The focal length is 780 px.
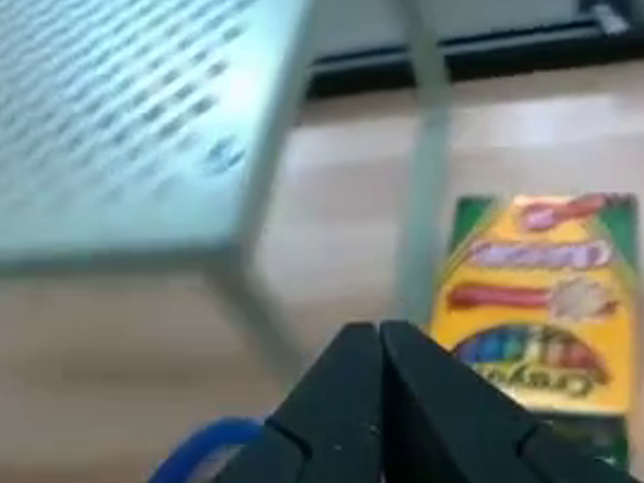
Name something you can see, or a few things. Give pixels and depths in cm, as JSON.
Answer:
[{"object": "printed box", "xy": [539, 325], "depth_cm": 29.3}]

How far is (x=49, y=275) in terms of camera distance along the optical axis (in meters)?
0.21

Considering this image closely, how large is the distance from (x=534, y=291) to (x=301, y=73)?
0.431ft

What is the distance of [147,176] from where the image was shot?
212 mm

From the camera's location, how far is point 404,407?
0.284 feet

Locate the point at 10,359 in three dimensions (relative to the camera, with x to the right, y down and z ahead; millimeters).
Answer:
(-161, 61, 403)

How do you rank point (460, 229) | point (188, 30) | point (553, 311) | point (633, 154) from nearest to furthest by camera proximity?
point (188, 30), point (553, 311), point (460, 229), point (633, 154)

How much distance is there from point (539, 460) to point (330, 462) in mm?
18

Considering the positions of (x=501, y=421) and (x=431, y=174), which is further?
(x=431, y=174)

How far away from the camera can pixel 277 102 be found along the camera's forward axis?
0.22 meters

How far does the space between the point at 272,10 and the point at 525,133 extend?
0.19 metres

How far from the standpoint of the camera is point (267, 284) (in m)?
0.38

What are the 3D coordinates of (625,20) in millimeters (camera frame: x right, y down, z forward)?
(151, -110, 389)

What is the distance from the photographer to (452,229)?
0.34 meters

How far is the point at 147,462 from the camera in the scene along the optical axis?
33.9 centimetres

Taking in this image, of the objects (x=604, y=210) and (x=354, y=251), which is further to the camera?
(x=354, y=251)

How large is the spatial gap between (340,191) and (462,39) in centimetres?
11.1

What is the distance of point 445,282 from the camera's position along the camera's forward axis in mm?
320
